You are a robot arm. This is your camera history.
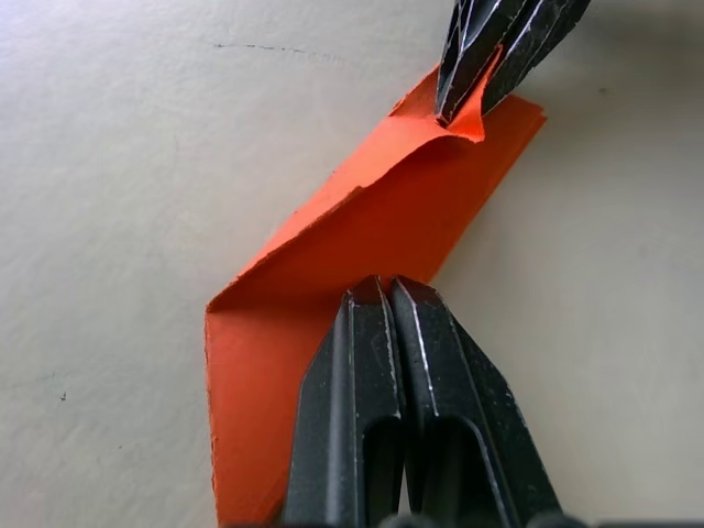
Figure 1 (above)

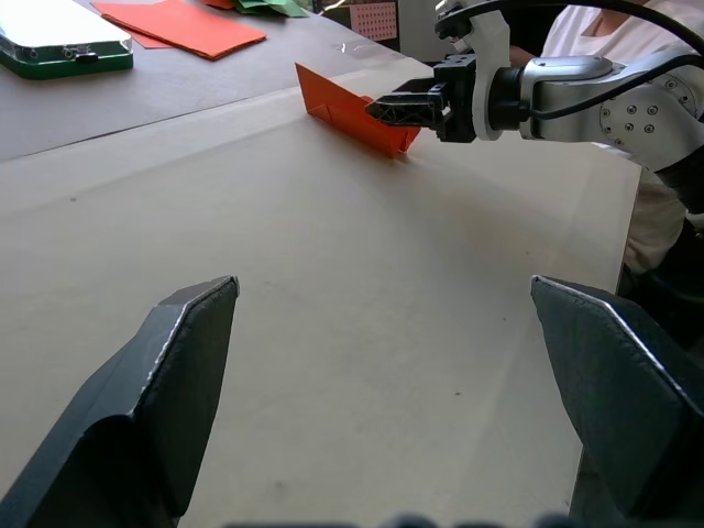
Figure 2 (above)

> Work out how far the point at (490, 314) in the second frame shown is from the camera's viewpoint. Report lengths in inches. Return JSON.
{"value_in": 11.3}
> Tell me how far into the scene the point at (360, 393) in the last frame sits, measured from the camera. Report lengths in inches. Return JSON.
{"value_in": 8.9}
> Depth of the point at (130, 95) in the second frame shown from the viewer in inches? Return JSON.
{"value_in": 15.5}
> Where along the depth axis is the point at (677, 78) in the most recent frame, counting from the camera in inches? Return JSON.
{"value_in": 10.8}
